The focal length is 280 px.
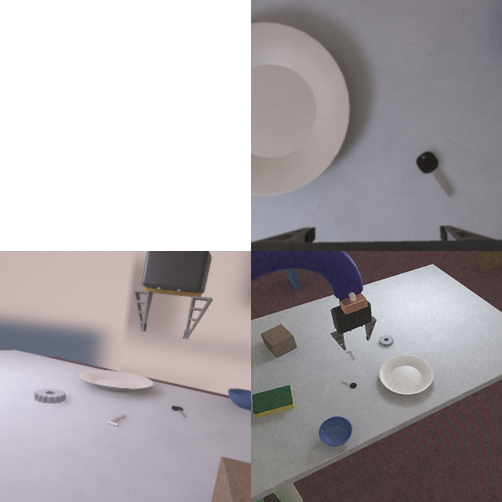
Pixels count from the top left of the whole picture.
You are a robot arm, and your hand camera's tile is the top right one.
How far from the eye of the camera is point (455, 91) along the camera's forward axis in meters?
0.289

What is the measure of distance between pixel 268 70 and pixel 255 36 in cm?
3.4

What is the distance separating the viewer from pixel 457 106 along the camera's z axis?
0.945 feet

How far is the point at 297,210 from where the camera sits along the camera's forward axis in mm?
298

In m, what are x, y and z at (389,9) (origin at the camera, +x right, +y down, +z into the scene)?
(0.014, -0.120, 0.301)

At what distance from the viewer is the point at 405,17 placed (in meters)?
0.299

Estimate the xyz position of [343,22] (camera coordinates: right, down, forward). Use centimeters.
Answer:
(-3.4, -10.7, 30.5)

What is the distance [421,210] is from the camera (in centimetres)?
28.5

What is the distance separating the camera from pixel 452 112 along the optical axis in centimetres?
28.8

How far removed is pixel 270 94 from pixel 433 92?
168 millimetres

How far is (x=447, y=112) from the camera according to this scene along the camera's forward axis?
0.289 metres

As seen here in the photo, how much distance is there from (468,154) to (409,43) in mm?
129

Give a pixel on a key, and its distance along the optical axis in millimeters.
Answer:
[431,168], 284 millimeters

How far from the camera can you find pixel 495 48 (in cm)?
28.8

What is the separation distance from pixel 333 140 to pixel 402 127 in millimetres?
71

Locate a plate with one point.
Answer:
(263,109)
